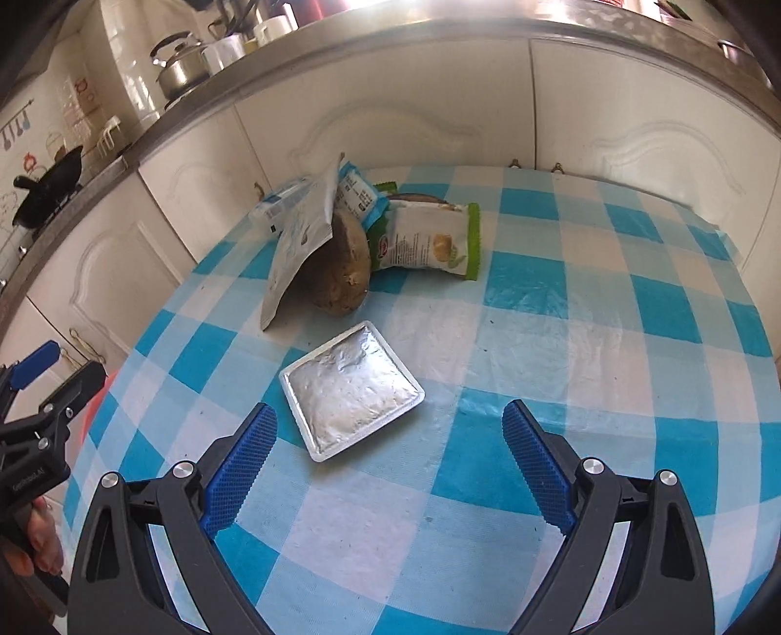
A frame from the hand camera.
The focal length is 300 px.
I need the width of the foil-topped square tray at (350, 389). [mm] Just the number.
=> 64
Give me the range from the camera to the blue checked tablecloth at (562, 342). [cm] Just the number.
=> 15.2
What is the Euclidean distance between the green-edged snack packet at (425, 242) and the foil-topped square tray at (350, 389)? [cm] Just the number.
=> 10.4
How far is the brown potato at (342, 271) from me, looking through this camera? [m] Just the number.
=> 0.171
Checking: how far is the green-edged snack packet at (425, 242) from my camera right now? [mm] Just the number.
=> 191
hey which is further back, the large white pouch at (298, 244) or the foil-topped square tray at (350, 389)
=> large white pouch
